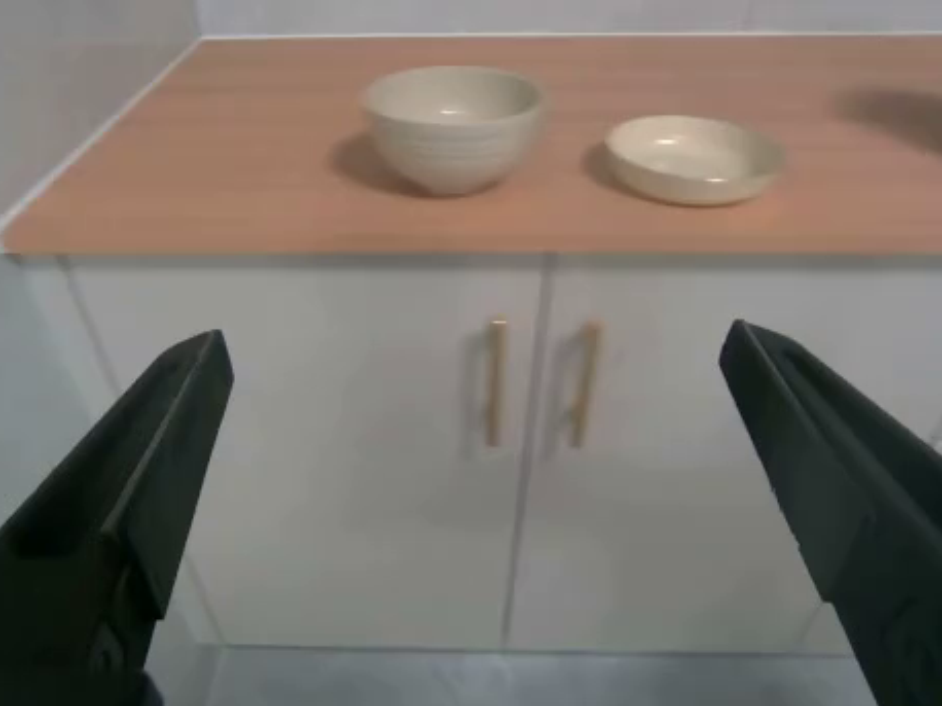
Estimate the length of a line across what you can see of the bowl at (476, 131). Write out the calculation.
Real size: about 12.3 cm
Opposite edges: (371, 131), (535, 131)
Size in the image = 535 - 371 = 164 px
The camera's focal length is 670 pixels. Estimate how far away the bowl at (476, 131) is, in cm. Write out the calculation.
Distance = focal length * real size / size in the image = 670 * 12.3 / 164 = 50.2 cm
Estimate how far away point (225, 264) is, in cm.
52.0
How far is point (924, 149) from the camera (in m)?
0.642
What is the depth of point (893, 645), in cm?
8.0
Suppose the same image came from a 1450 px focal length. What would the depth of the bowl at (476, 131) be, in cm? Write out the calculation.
Distance = focal length * real size / size in the image = 1450 * 12.3 / 164 = 108.8 cm
